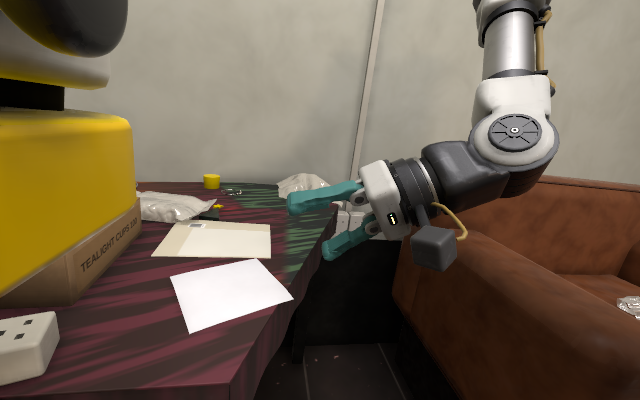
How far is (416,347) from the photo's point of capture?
0.844m

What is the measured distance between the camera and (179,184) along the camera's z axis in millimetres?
672

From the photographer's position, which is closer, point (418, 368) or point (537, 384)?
point (537, 384)

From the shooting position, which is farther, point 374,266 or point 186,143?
point 374,266

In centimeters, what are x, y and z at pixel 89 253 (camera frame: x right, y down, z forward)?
(-22.9, 5.3, 26.8)

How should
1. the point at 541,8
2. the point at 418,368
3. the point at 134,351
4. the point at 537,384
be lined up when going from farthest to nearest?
the point at 418,368 → the point at 537,384 → the point at 541,8 → the point at 134,351

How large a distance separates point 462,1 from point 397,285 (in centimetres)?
83.7

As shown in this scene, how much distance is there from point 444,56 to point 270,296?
2.702ft

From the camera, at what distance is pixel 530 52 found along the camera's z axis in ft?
0.876

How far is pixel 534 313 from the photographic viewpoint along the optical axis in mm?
436

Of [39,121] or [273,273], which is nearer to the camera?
[39,121]

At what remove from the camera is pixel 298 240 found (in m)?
0.441

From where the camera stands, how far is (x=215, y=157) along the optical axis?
2.465 ft

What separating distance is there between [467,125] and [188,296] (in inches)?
35.37

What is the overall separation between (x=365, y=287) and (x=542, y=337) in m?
0.582

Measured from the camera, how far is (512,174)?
0.721ft

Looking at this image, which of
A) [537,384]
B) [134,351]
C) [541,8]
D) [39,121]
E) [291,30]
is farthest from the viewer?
[291,30]

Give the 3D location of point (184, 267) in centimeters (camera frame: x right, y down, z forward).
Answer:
(-16.5, 8.2, 32.7)

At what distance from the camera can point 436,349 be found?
25.94 inches

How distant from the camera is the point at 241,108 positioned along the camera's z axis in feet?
2.385

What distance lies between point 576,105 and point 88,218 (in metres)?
1.276

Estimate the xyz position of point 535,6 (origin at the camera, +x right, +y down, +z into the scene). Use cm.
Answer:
(23.0, -20.6, 28.7)

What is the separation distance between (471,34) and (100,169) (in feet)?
3.198
